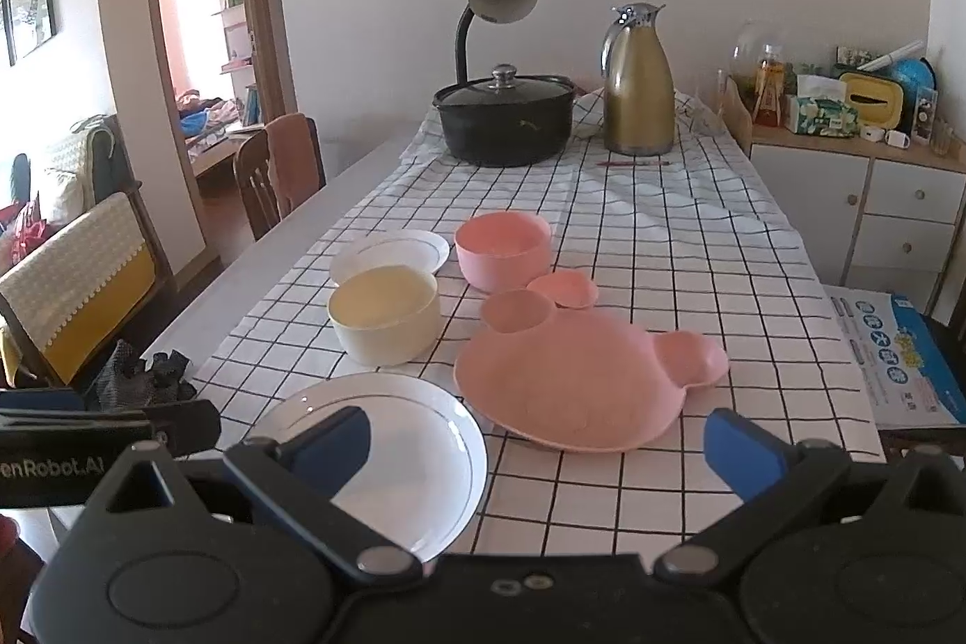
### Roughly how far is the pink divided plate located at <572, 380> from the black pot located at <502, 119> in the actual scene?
around 556 mm

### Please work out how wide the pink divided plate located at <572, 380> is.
around 197 mm

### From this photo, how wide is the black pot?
around 238 mm

